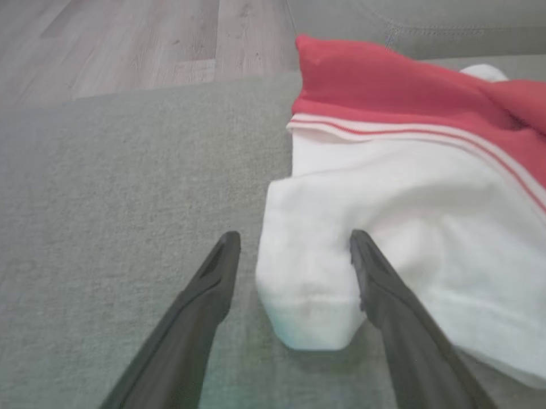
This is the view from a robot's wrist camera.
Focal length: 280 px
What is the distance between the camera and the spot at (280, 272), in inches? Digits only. 3.9
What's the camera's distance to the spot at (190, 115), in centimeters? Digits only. 21.4
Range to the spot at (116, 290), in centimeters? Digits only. 13.6
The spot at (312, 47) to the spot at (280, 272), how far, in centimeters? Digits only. 12.5
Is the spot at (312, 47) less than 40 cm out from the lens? yes
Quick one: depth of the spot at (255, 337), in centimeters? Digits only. 11.6
